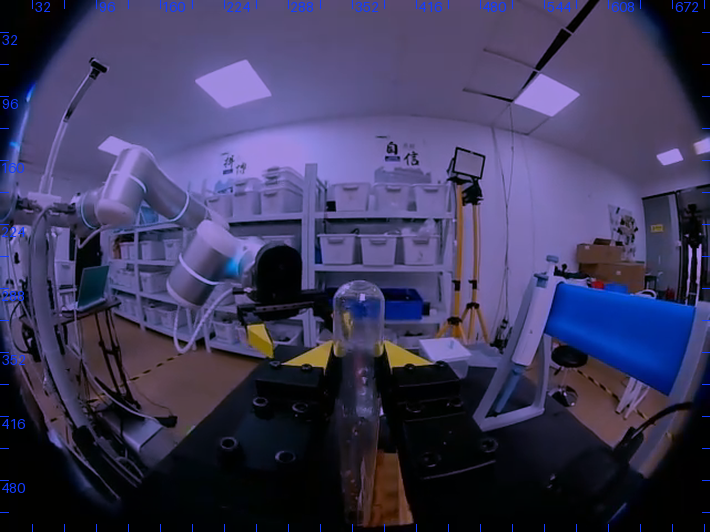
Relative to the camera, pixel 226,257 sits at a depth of 1.3 ft.
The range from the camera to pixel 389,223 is 7.3 ft.
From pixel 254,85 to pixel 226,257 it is 7.0 ft.
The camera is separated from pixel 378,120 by 7.6 ft.
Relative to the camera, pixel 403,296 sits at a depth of 6.8 ft.
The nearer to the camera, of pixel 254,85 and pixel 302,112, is pixel 254,85.
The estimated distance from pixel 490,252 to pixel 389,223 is 3.8 ft.
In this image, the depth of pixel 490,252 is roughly 7.3 ft.
